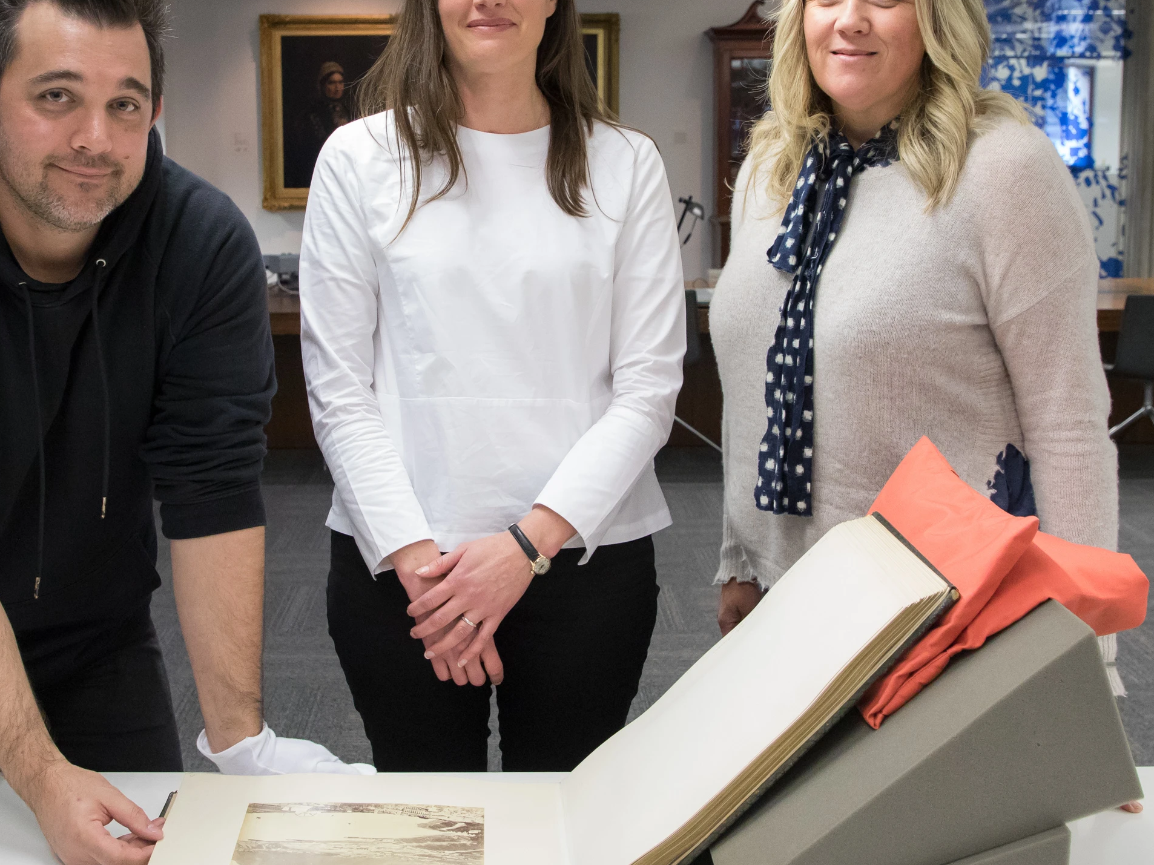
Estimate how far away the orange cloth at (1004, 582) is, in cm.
85.7
